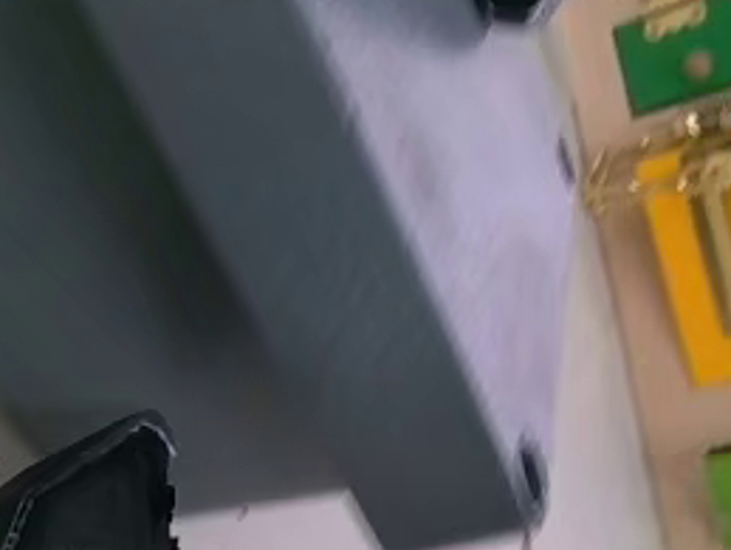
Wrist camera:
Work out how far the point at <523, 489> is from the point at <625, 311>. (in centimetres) About 38.6 cm
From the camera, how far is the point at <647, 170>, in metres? About 0.484 m
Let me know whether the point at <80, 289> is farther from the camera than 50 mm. Yes
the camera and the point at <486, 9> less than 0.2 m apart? Yes
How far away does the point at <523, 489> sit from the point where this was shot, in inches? About 4.0 in
